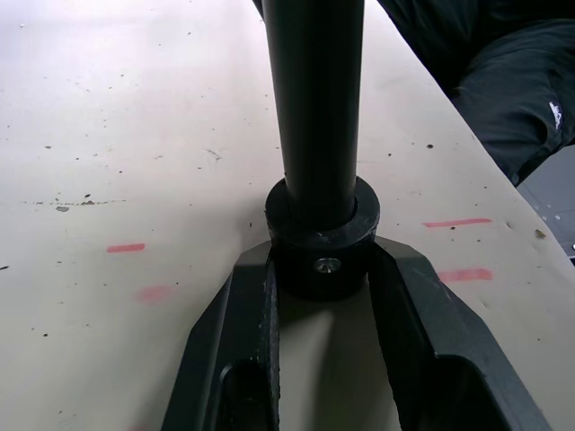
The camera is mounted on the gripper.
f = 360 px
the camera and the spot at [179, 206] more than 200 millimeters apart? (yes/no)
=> no
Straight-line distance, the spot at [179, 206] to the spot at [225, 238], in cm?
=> My estimate is 2.3 centimeters.
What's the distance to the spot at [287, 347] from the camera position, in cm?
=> Estimated at 9.1 centimeters.
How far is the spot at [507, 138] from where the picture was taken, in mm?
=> I'd say 461 millimeters.
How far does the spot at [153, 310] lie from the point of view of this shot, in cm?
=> I'd estimate 9.8 centimeters.
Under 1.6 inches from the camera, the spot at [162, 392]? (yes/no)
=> no
